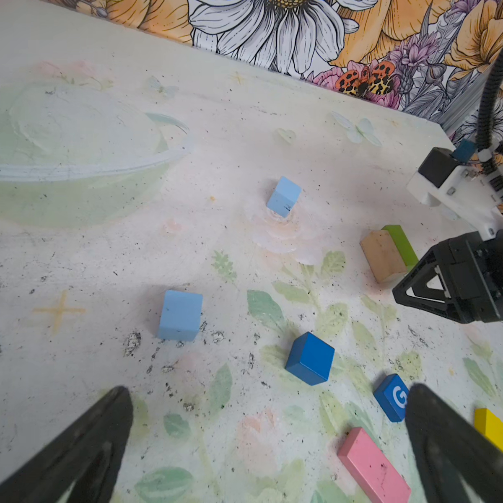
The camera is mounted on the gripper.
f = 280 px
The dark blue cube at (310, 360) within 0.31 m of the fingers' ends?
yes
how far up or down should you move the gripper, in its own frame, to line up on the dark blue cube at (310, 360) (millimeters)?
110 mm down
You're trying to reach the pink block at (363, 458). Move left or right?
right
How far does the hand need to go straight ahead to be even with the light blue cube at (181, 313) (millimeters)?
117 mm
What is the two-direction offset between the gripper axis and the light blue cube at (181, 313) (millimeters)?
69 mm to the left / 61 mm down
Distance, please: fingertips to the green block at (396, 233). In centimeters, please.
34.8 cm
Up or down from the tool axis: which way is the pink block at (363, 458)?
down
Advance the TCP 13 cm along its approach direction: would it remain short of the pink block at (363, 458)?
no
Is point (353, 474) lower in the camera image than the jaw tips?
yes
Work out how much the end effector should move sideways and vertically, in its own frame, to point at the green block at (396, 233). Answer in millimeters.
178 mm to the right / 77 mm down
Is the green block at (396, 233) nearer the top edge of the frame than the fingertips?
yes
